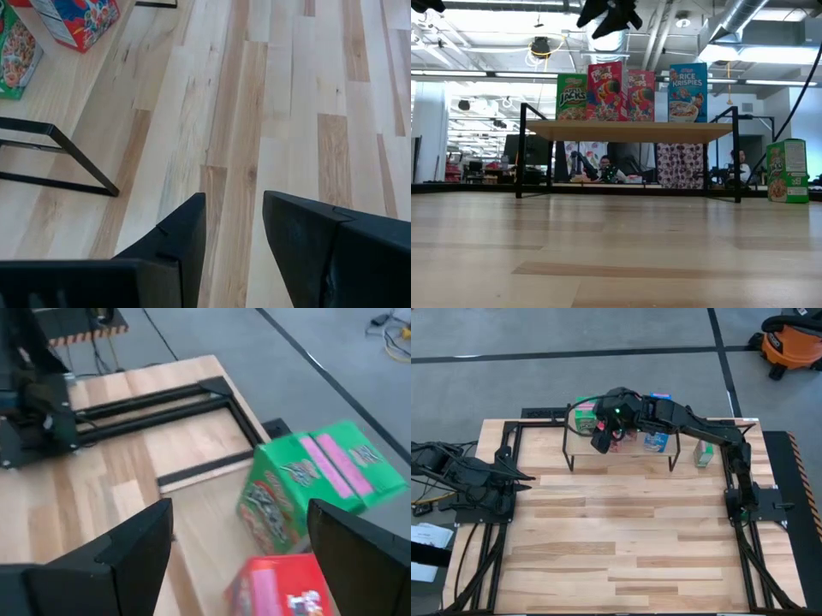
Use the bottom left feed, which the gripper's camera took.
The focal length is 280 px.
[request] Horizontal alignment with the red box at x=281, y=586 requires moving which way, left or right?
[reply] Right.
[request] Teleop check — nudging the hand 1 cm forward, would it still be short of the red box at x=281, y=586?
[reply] Yes.
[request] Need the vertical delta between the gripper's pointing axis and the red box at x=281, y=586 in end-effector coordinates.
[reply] 6.3 cm down.
